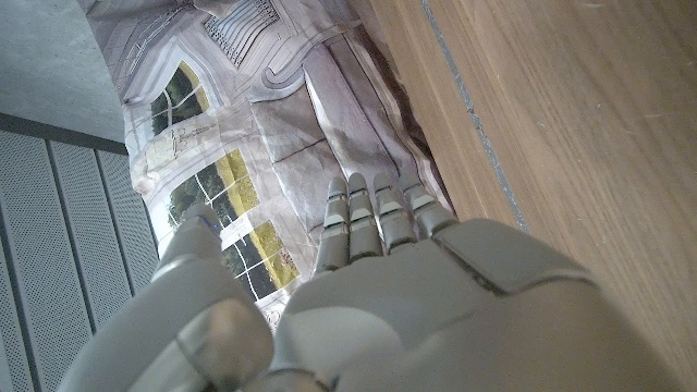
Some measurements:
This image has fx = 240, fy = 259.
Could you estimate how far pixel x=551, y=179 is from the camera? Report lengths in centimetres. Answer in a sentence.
It's about 23.1 centimetres away.
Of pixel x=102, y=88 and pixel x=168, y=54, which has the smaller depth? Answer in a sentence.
Pixel x=168, y=54 sits closer.
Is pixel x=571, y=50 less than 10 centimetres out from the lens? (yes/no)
No.
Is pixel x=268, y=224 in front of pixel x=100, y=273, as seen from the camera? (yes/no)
Yes.
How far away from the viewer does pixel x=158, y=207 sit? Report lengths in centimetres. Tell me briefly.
Around 66.0 centimetres.
